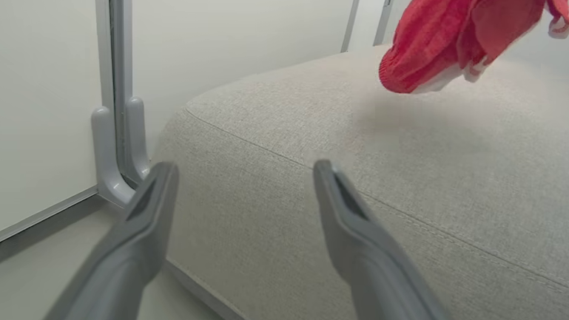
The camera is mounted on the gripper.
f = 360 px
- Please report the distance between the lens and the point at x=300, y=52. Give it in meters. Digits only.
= 1.231
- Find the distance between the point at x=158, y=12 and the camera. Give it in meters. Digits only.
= 0.677
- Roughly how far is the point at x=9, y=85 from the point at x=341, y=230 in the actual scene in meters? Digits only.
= 0.594
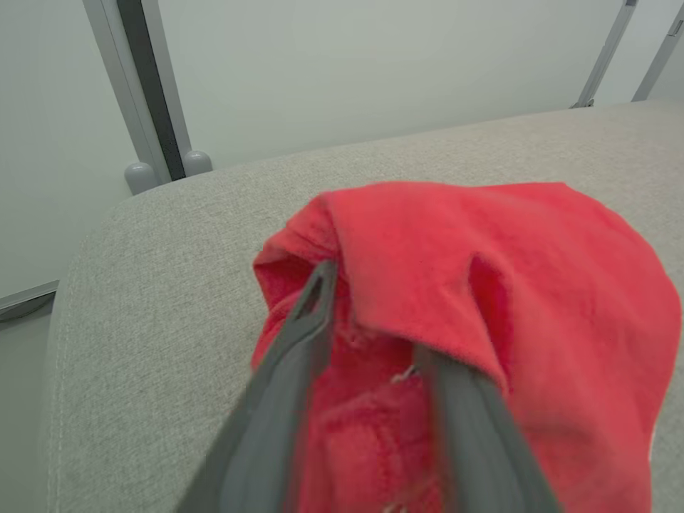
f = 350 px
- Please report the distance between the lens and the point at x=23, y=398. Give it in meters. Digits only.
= 0.531
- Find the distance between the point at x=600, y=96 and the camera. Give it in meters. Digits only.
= 0.874
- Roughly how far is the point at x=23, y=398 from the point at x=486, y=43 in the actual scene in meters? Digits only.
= 0.991
